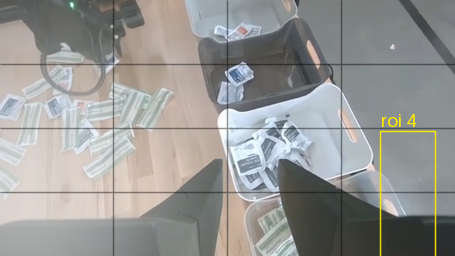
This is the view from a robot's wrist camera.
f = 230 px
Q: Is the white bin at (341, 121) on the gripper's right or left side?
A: right
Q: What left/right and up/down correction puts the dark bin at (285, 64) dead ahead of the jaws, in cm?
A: right by 9.6, up by 1.2
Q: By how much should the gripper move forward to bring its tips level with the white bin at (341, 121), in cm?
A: 24.5
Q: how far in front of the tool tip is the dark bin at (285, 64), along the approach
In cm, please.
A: 38.1
